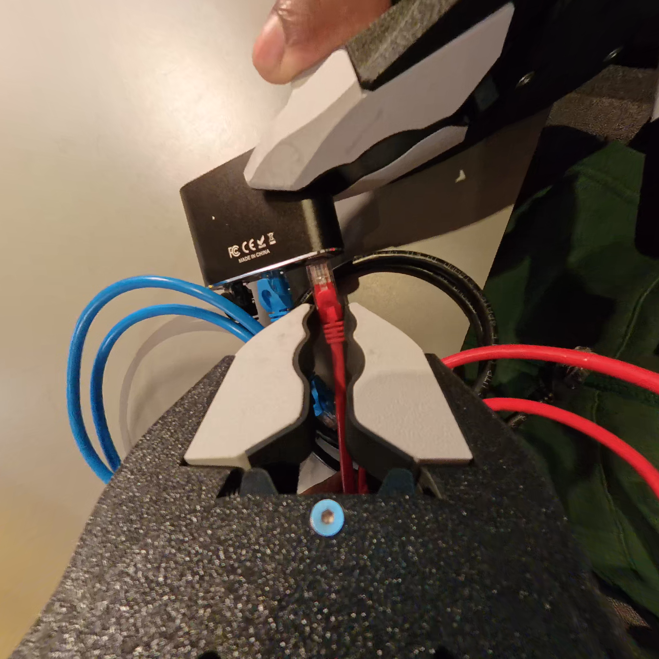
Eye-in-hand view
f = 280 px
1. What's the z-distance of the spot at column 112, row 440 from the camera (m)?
Roughly 0.195 meters.
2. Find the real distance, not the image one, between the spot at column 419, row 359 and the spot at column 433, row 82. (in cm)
Somewhere around 8.6 centimeters.
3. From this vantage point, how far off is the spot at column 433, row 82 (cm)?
8.4 centimeters from the camera.
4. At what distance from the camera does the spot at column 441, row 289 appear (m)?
Close to 0.148 meters.
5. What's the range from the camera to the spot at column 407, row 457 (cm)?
Maybe 6.3 centimeters.
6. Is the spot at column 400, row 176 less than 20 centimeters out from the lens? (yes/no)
Yes.
